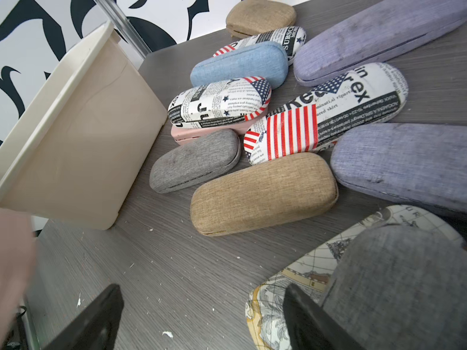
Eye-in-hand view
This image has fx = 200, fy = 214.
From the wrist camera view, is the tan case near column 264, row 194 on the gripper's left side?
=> no
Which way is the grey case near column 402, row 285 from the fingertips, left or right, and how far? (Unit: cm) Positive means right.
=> 9.8
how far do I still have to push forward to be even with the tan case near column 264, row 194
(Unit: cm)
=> 10.8
